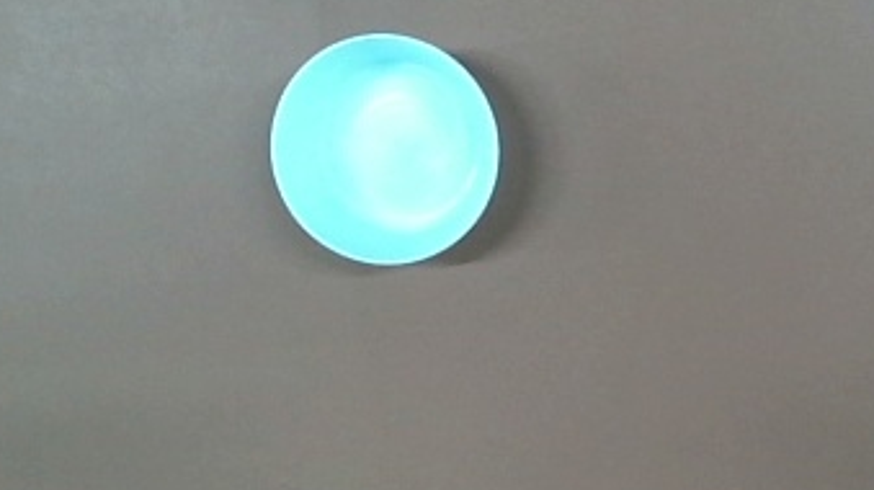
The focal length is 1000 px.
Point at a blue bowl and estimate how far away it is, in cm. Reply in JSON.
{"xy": [388, 150], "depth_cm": 56.0}
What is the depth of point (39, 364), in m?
0.59
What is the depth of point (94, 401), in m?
0.60
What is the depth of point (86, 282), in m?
0.59
